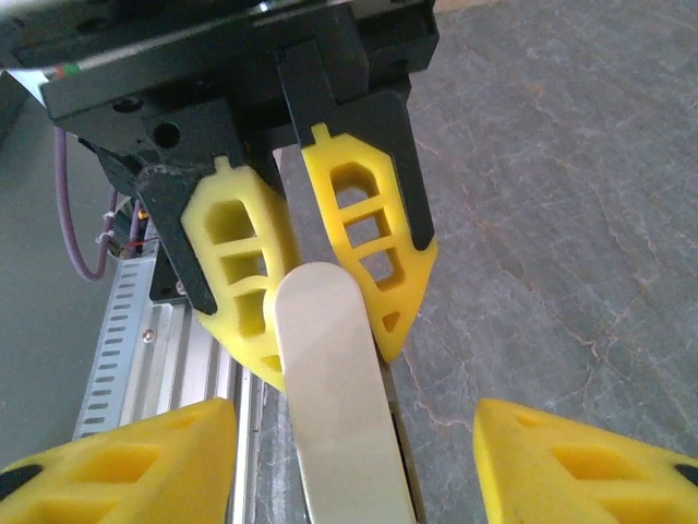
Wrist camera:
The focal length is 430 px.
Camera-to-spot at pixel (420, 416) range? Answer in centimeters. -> 29.4 cm.
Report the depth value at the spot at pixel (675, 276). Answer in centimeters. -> 31.2 cm.
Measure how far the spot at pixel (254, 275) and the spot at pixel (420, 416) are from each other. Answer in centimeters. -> 22.6 cm.
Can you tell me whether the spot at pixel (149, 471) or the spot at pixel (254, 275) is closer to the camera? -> The spot at pixel (149, 471).
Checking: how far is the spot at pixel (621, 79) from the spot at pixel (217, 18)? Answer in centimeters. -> 46.3 cm.
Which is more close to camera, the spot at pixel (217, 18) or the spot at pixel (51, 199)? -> The spot at pixel (217, 18).
